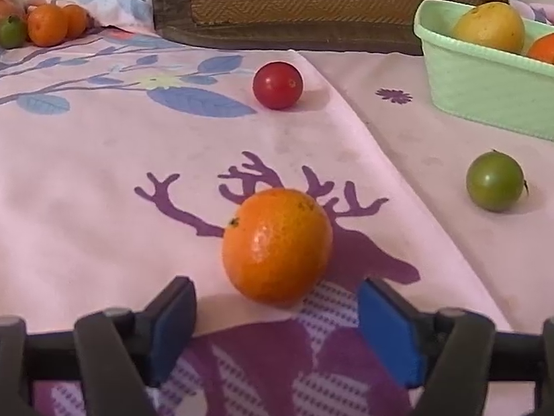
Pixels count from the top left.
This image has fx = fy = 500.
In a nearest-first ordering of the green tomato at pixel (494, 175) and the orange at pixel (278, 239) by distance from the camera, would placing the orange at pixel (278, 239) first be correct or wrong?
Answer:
correct
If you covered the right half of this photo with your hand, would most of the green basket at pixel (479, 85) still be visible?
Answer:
no
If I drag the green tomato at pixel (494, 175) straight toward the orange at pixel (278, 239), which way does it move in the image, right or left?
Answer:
left
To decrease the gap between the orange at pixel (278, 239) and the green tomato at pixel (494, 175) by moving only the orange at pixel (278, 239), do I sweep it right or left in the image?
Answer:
right
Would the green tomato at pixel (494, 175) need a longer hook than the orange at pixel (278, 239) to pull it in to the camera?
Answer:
yes
